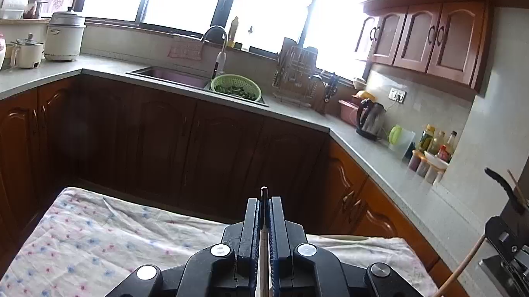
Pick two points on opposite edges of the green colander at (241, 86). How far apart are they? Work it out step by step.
True span ≈ 30.0 cm
Opposite edges: (213, 80), (261, 91)
Apparent span = √((261 - 213)² + (91 - 80)²) = 49 px
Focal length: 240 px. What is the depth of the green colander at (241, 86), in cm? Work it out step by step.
Distance = focal length · true span / apparent span = 240 · 30.0 / 49 = 146.9 cm
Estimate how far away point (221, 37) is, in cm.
155.0
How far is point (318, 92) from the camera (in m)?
1.575
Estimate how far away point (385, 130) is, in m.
1.538
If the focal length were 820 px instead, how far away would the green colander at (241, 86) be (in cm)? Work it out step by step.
Distance = focal length · true span / apparent span = 820 · 30.0 / 49 = 502.0 cm
